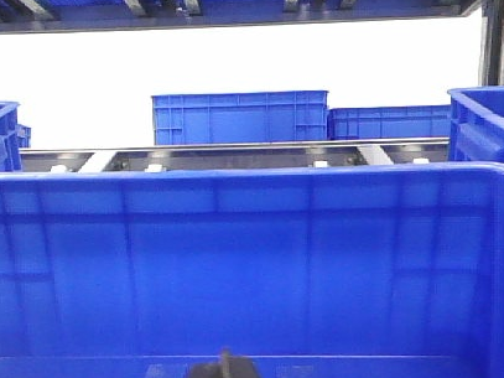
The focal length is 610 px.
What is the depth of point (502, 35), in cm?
183.0
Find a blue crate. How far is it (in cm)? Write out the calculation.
Position in the image: (291, 114)
Edge pixels: (154, 120), (325, 115)
Span in pixels = √((325 - 154)² + (120 - 115)²) = 171 px
Actual span ≈ 42.2 cm
Distance from the camera = focal length · actual span / span in pixels = 610 · 42.2 / 171 = 150.5 cm
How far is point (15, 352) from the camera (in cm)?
51.5
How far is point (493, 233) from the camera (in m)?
0.441
